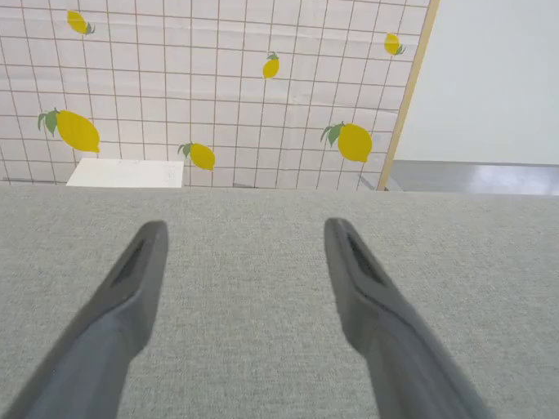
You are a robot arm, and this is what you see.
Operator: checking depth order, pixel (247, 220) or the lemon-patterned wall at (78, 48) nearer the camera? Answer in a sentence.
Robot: Depth-wise, of pixel (247, 220) and the lemon-patterned wall at (78, 48), the nearer is pixel (247, 220).
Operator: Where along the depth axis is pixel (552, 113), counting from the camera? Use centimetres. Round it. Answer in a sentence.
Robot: The distance between the lens and pixel (552, 113) is 115 cm.
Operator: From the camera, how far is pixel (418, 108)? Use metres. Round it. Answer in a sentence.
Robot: From the lens, pixel (418, 108) is about 1.07 m away.
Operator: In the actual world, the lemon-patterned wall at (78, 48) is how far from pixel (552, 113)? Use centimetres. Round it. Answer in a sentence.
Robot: The distance separating the lemon-patterned wall at (78, 48) and pixel (552, 113) is roughly 119 cm.
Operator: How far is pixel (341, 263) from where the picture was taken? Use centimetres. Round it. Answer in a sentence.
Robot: The estimated depth of pixel (341, 263) from the camera is 11 cm.
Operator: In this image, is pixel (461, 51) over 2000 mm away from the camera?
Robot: Nope
